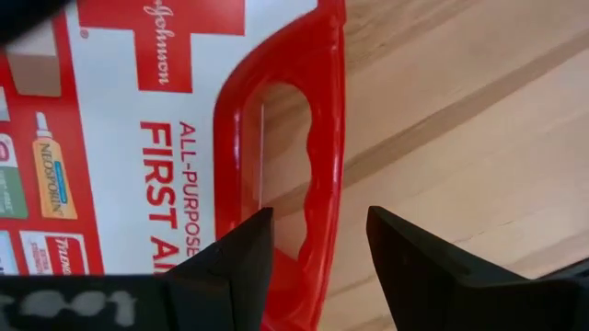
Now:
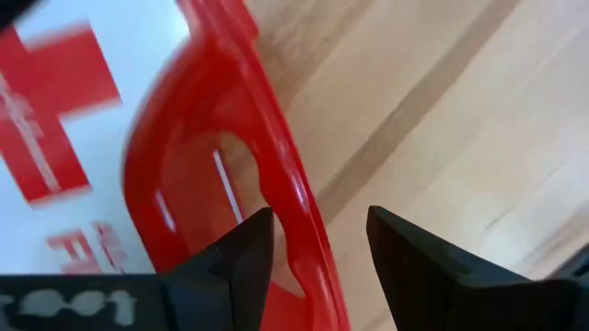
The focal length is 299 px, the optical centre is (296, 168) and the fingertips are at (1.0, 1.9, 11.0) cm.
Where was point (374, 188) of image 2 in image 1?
[382, 178]
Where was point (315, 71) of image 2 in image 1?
[366, 67]
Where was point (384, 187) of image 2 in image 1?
[390, 180]
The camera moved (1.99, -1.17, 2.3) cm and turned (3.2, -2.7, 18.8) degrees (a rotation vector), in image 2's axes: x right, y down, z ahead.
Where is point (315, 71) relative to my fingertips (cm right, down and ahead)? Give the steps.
Match in image 1: (366, 67)
Lens distortion: small
Corrected for the turn = (366, 67) rotated by (-3.2, 2.7, -18.8) degrees = (346, 65)
Disparity in x = 346 − 315 = 31 px
Pixels from centre = 346 − 296 = 50 px
Depth = (focal length × move right − pixels from centre × move ahead) ÷ disparity = (299 × 1.99 − 50 × 2.3) ÷ 31 = (595.01 − 115) ÷ 31 = 480.01 ÷ 31 = 15.5 cm
Right of the camera = (x − centre x) × depth ÷ focal length = (315 − 296) × 15.5 ÷ 299 = 1.0 cm
Down from the camera = (y − centre y) × depth ÷ focal length = (71 − 168) × 15.5 ÷ 299 = -5.0 cm
From the fingertips = (right, down, depth) − fingertips = (1.0, -5.0, 15.5) − (1.0, 1.9, 11.0) = (0.0, -6.9, 4.5) cm
Would closing now pinch that exact spot? no
